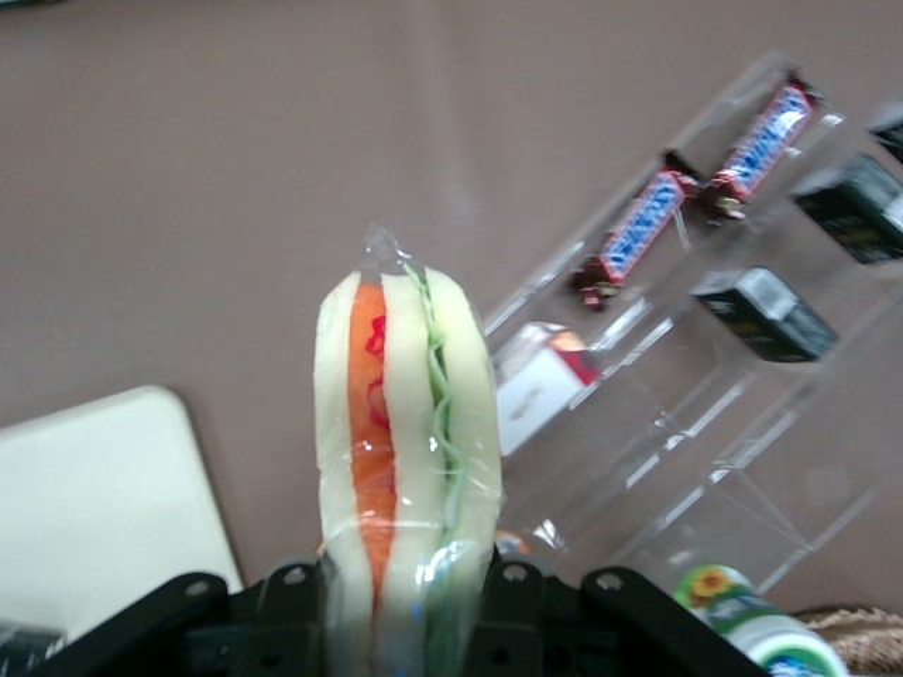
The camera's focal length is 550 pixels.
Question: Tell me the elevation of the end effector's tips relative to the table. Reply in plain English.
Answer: The drop is 0.330 m.

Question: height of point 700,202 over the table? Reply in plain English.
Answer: Its height is 0.036 m.

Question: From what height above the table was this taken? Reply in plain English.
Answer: The camera is at 0.484 m.

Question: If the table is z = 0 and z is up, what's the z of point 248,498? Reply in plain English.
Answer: Its height is 0.000 m.

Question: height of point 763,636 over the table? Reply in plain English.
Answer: It's 0.223 m up.

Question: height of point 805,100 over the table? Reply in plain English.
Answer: It's 0.045 m up.

